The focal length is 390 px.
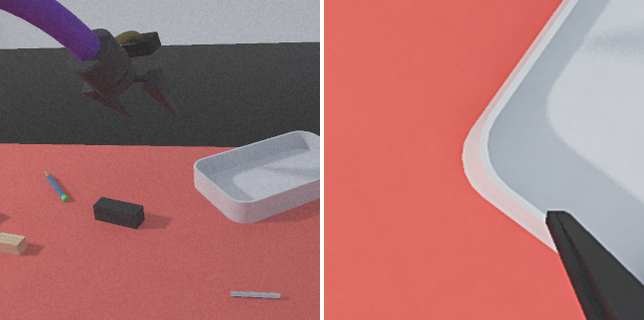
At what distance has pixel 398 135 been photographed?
24.6 cm

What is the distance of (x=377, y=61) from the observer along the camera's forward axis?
249 millimetres

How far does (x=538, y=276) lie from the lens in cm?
26.1

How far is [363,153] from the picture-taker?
0.780 feet

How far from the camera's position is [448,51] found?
26.6 cm

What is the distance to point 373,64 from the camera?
24.8 centimetres

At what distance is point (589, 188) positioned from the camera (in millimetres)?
278

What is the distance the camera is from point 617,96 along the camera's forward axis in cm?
29.7

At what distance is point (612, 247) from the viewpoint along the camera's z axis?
0.277 m

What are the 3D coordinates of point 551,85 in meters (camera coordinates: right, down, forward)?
(0.047, -0.053, 0.282)
